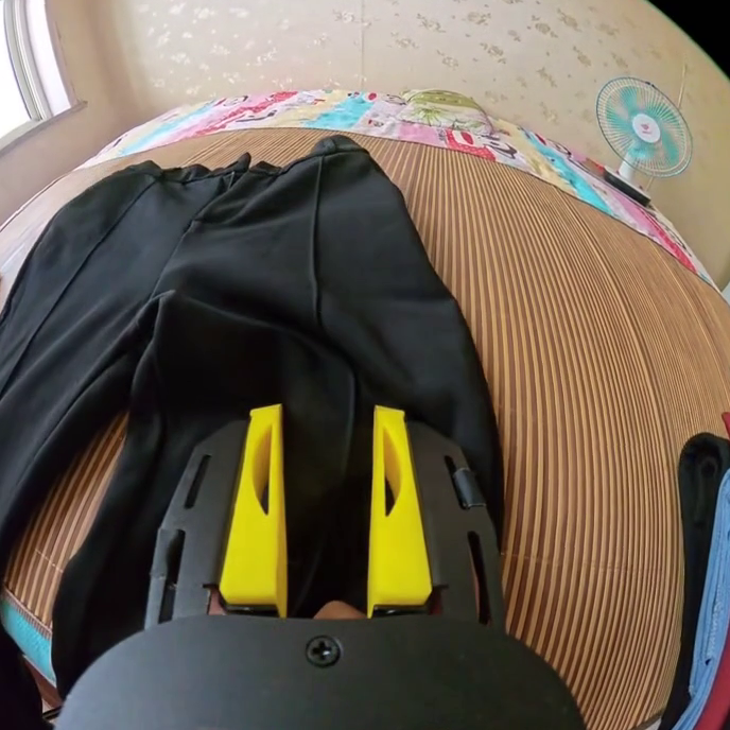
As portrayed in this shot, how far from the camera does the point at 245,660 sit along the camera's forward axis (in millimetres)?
31

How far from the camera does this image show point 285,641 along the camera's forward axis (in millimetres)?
35

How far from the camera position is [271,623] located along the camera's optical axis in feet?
0.125

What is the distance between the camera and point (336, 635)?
38 mm

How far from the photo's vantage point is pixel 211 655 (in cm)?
3.0

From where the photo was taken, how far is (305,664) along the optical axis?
0.032 m

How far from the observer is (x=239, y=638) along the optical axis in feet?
0.111

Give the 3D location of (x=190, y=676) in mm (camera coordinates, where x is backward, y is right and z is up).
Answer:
(-25, -28, -51)

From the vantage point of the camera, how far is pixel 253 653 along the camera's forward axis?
3.2 centimetres

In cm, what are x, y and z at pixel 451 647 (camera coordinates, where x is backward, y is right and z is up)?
(-3.7, 1.8, -4.9)

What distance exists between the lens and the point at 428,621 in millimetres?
42

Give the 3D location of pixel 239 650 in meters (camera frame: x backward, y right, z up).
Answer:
(-0.032, -0.020, -0.048)
